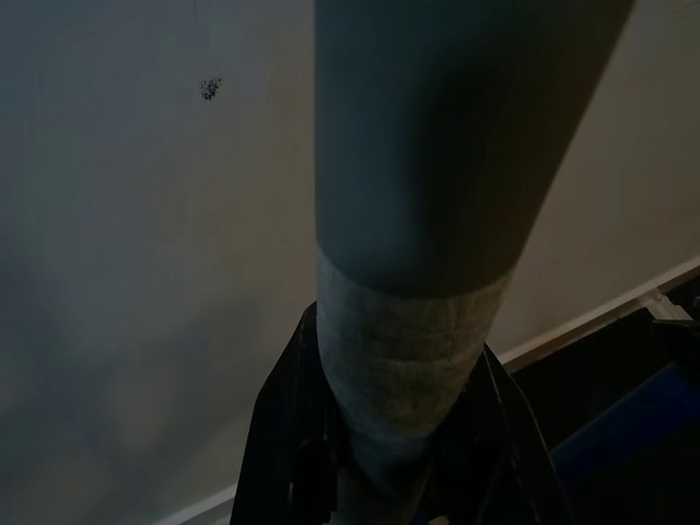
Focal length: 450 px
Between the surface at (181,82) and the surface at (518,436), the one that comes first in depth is the surface at (518,436).
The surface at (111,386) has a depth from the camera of 32.9 centimeters.
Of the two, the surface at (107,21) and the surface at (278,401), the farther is the surface at (107,21).
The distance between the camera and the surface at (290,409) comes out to 6.6 centimeters.
